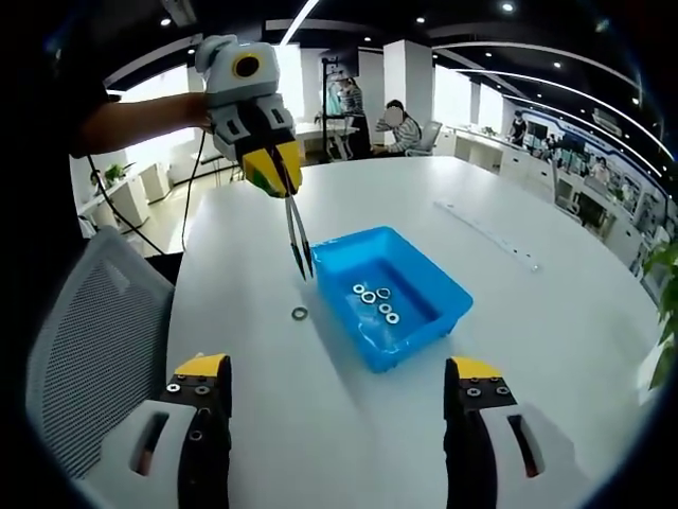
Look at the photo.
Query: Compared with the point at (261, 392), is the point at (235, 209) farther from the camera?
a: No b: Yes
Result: b
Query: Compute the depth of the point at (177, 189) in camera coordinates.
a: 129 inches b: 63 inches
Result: a
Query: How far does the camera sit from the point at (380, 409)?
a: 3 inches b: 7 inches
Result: b
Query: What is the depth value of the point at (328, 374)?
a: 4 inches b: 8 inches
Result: b
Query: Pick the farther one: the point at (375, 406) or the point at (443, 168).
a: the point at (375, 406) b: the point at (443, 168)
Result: b
